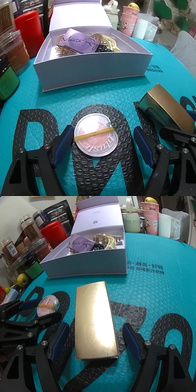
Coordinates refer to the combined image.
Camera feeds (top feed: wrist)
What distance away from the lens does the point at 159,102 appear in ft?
0.368

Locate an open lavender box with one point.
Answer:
(90,72)

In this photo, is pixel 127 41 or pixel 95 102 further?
pixel 127 41

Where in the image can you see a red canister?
(29, 32)

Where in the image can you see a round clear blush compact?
(96, 139)

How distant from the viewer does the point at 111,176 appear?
0.086m

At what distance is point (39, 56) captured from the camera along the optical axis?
5.50 inches

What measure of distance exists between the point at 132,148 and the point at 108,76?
131 mm

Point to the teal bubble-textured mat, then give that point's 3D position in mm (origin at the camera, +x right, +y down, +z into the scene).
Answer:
(75, 96), at (-38, -2, 156)

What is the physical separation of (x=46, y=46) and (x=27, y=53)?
64 millimetres

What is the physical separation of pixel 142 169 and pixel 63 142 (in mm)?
104

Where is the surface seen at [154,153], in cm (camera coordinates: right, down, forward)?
(4.7, 4.6, 6.0)

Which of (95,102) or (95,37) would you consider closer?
(95,102)

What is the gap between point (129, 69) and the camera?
18.1cm

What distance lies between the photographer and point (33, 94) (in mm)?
151

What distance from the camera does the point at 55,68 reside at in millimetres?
132

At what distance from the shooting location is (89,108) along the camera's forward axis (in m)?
0.145

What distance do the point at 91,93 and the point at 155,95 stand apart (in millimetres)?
101

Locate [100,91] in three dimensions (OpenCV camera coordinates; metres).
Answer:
(0.005, -0.011, 0.166)

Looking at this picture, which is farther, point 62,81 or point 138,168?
point 62,81

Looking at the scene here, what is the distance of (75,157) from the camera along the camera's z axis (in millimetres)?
99
